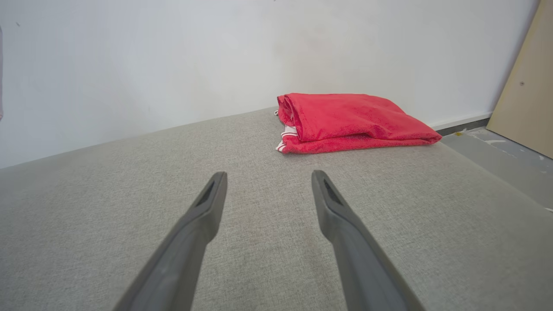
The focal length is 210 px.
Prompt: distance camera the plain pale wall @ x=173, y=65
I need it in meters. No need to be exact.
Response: 0.52m

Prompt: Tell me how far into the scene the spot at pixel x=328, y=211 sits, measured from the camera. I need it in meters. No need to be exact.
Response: 0.09m

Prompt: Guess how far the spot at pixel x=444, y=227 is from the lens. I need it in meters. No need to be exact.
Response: 0.18m

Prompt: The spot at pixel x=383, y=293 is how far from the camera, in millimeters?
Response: 57mm

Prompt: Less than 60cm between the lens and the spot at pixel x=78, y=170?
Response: yes

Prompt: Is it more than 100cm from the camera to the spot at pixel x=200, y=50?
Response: no

